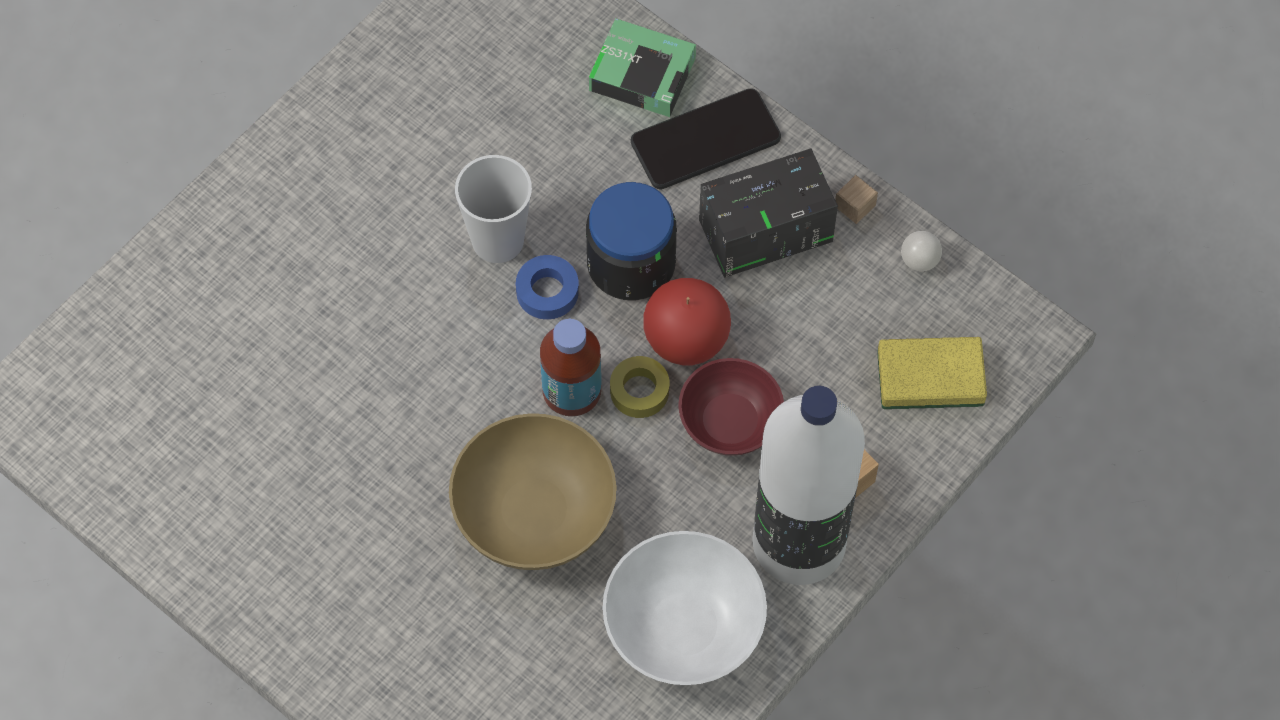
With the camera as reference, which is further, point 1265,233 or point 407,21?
point 1265,233

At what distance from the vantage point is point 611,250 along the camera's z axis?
8.808 ft

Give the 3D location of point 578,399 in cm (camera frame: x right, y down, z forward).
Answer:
(-5.8, 3.7, 267.9)

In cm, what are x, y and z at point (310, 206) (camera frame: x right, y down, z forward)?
(-32.7, -15.2, 281.0)

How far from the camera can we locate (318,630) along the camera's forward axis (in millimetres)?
2616

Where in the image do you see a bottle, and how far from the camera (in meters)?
(807, 486), 2.429 meters

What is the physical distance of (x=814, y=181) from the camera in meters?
2.739

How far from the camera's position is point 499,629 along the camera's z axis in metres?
2.617

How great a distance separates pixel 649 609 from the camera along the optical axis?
2622mm

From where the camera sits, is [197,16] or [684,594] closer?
[684,594]

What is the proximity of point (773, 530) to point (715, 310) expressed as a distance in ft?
0.809

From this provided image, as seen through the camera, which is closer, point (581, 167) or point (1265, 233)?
point (581, 167)

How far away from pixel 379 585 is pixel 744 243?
1.573 ft

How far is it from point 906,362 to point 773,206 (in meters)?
0.197

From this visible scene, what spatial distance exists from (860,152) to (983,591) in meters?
0.601

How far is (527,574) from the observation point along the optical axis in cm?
264.1

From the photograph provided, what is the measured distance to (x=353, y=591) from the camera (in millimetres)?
2633

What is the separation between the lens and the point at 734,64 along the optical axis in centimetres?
360.9
